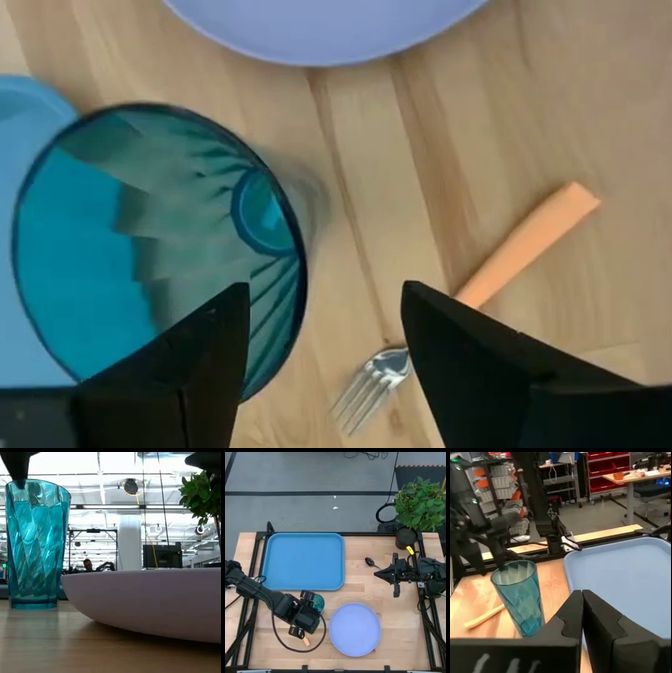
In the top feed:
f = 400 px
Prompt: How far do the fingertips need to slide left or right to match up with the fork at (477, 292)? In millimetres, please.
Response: 104 millimetres right

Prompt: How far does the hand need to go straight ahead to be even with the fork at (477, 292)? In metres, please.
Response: 0.13 metres

